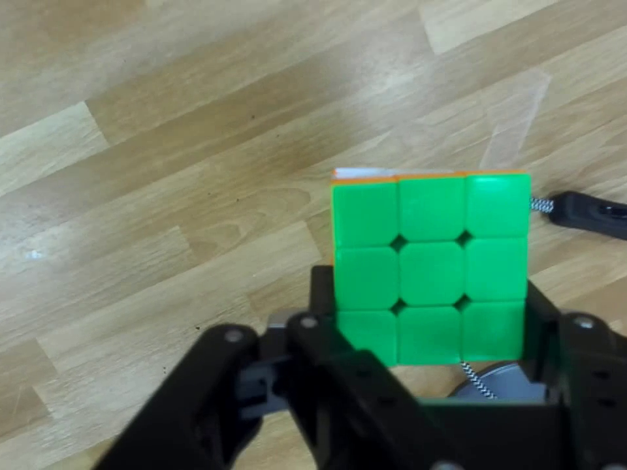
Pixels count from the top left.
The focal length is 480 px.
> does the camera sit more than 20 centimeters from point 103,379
Yes
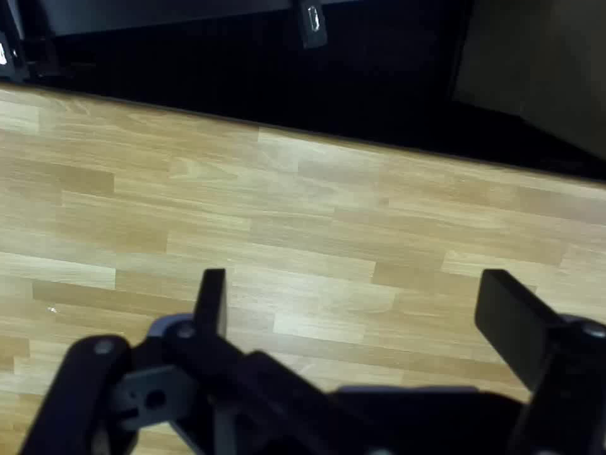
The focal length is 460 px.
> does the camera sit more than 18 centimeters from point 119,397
No
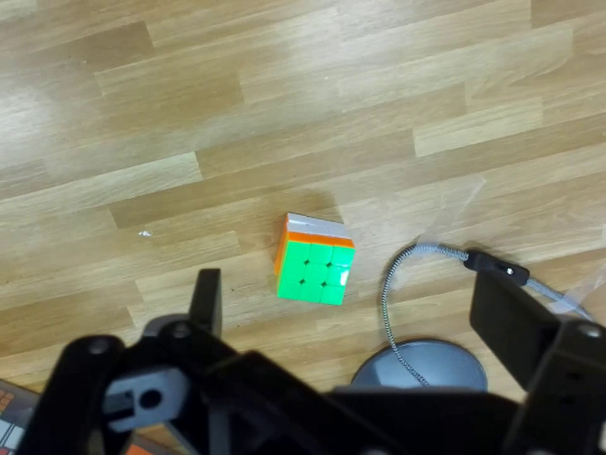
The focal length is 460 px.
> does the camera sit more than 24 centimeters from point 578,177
Yes
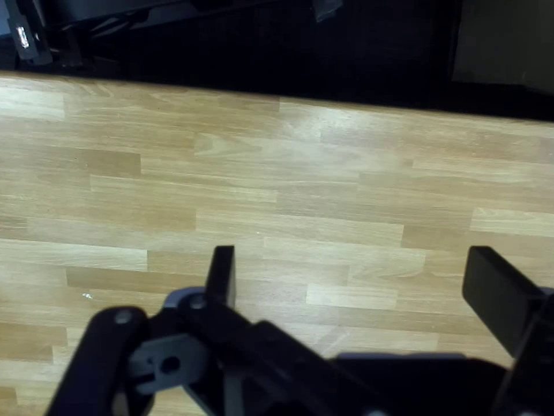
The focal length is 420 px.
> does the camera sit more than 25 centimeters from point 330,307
Yes
